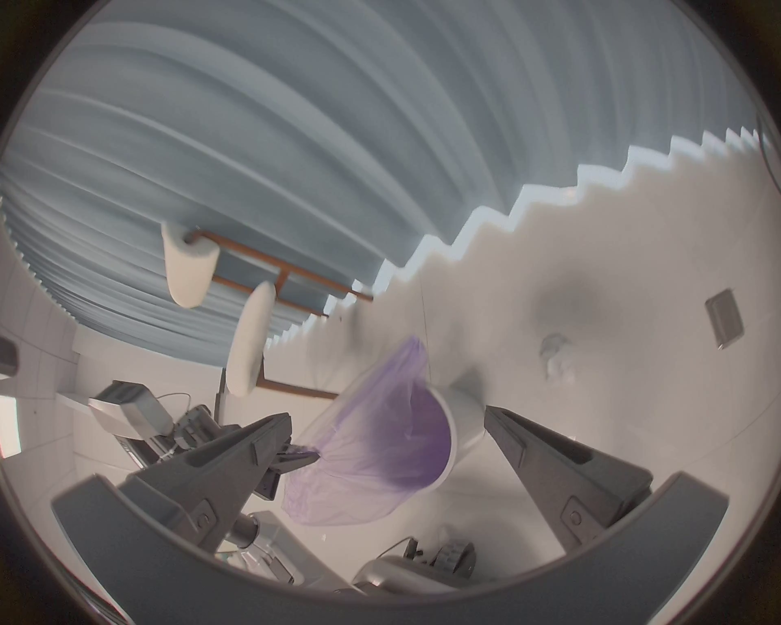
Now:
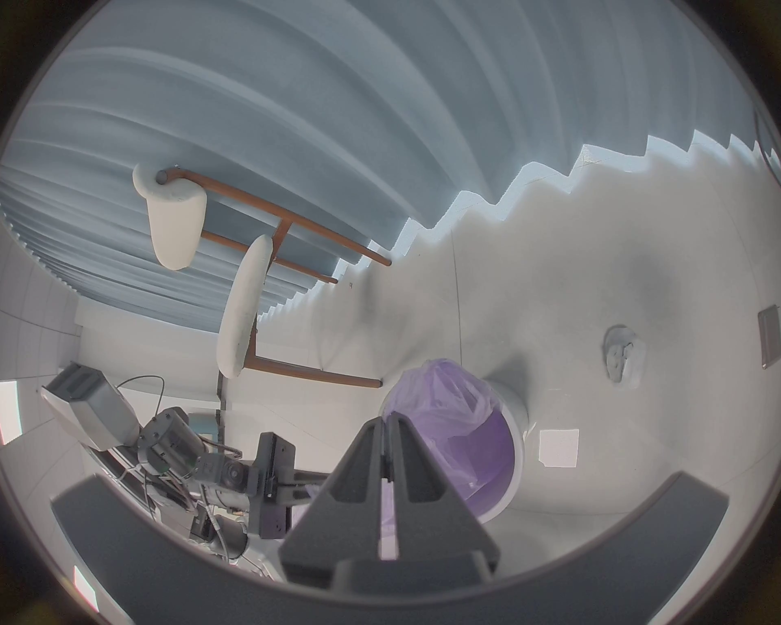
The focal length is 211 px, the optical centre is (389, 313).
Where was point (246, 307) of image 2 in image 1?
[257, 339]
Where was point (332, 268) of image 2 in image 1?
[323, 304]
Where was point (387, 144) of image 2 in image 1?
[360, 208]
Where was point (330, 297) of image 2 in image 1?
[322, 329]
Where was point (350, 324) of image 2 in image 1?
[340, 352]
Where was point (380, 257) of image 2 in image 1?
[363, 295]
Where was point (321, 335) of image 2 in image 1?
[316, 363]
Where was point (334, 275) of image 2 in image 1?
[325, 310]
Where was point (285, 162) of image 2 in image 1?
[282, 224]
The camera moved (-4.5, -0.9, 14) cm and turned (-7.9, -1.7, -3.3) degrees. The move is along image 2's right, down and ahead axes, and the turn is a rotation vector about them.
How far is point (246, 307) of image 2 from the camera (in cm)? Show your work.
In image 1: (257, 339)
Lens distortion: too large to triangulate
Depth ≈ 38.4 cm
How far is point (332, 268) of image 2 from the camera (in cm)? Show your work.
In image 1: (323, 304)
Lens distortion: small
Corrected for the turn = (323, 304) rotated by (7.9, 1.7, 3.3) degrees = (330, 271)
Disparity in y = 271 − 268 = 3 px, too small to triangulate
Depth ≈ 98.5 cm
